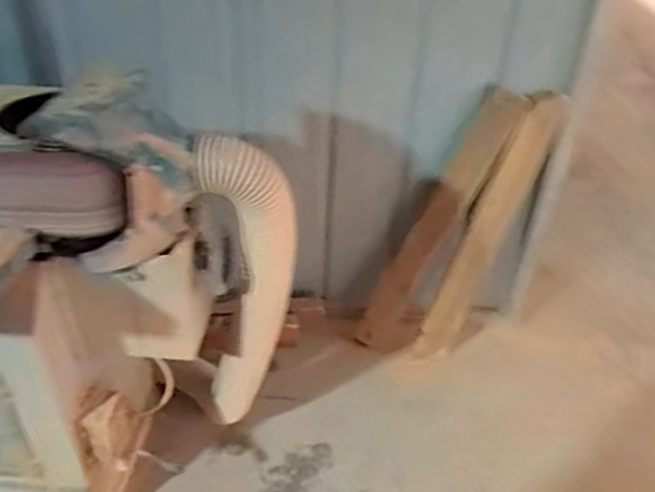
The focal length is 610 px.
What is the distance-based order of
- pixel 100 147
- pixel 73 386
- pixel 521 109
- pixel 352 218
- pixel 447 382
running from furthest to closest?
pixel 352 218, pixel 447 382, pixel 521 109, pixel 73 386, pixel 100 147

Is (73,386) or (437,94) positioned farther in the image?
(437,94)

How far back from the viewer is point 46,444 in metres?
1.316

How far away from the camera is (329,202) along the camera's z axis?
81.48 inches

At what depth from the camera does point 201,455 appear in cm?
168.4

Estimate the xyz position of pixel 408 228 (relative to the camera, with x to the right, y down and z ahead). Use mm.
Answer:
(266, -57, 1993)

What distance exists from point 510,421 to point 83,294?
122.9 centimetres

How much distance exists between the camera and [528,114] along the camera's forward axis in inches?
65.61

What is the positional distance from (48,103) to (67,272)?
31.7cm

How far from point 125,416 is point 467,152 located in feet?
3.904

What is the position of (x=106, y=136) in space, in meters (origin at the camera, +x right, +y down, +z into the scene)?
(-0.385, -0.191, 1.060)

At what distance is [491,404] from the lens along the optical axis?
5.951ft

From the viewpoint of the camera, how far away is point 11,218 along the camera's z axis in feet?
3.615

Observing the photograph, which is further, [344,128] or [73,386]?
[344,128]

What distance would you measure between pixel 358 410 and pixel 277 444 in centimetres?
26.0

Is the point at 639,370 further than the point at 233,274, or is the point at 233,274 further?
the point at 639,370

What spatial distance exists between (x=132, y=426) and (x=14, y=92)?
0.778 metres

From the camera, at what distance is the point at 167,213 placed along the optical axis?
1190mm

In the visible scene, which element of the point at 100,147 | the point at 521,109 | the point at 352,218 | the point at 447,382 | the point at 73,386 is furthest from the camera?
the point at 352,218

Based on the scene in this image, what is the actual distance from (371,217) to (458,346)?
517mm

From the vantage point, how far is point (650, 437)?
175.0cm

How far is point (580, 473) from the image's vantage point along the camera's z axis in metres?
1.641

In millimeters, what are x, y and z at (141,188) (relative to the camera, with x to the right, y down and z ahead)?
(-344, -105, 1123)
